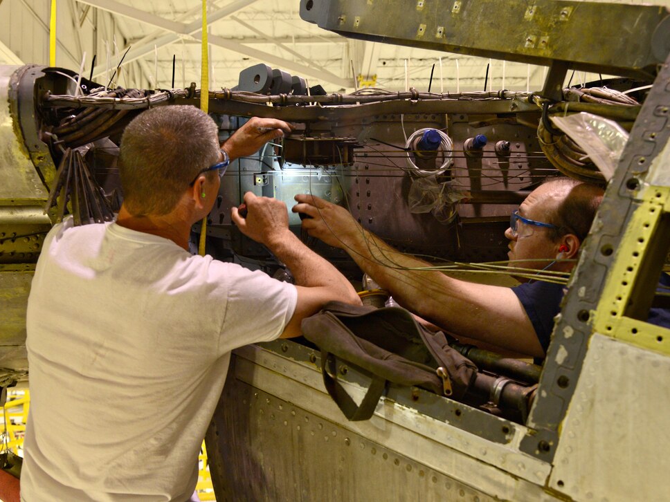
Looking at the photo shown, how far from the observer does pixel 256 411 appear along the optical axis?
98.0 inches

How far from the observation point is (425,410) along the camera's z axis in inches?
76.3

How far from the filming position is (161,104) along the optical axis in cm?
293

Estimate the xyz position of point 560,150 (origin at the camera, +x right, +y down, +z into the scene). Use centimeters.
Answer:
(101, -45, 250)

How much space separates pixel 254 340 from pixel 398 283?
0.94m

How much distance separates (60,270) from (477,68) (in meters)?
11.0

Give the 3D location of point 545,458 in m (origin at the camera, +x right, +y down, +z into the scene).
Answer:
(0.62, 0.61, 1.64)

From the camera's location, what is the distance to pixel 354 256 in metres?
2.83

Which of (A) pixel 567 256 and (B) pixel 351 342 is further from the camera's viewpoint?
(A) pixel 567 256

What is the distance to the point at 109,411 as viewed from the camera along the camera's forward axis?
1.98 metres

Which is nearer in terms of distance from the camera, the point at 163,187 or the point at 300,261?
the point at 163,187

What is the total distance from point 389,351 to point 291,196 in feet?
4.74

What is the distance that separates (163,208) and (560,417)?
4.86 ft

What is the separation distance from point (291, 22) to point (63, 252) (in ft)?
31.5

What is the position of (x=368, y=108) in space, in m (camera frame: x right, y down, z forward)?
(0.19, -0.80, 3.15)

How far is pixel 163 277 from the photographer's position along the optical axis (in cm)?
190

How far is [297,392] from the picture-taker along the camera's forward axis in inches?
91.8

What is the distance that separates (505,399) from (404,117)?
1849 millimetres

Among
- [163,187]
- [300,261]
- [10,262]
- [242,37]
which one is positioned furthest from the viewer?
[242,37]

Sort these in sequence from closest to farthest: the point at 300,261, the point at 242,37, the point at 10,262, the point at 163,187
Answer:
1. the point at 163,187
2. the point at 300,261
3. the point at 10,262
4. the point at 242,37

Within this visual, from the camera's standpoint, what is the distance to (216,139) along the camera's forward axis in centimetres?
215

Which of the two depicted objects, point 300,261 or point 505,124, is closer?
point 300,261

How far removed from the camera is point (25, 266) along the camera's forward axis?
3122 mm
